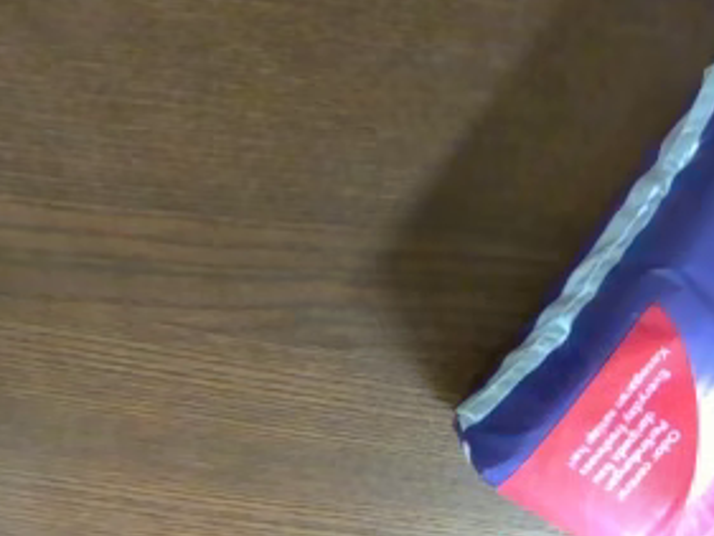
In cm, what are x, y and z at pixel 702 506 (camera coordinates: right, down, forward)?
(9.1, 6.3, 22.0)

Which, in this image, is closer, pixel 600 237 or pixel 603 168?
pixel 600 237

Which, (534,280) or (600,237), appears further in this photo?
(534,280)

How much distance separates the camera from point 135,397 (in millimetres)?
257

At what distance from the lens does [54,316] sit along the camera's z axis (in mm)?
251

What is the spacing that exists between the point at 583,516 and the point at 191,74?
0.547 feet

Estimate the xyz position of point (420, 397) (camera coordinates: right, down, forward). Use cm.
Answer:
(2.0, 4.2, 26.6)

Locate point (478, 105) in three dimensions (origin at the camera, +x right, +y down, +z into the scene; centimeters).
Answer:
(3.6, -4.8, 25.5)

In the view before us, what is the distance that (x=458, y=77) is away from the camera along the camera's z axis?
25.4 cm

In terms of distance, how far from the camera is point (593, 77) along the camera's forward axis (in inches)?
10.13

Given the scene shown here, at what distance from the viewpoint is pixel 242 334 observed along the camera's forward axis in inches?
10.15

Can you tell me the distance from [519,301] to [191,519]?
128 millimetres

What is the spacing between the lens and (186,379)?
25.8 cm

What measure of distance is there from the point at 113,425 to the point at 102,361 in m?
0.021

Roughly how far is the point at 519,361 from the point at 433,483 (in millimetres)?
63

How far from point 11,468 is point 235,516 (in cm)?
7.5

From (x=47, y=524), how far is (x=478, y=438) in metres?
0.145

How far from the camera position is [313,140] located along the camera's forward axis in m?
0.252

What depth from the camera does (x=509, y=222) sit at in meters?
0.261

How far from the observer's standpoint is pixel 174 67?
9.65 inches
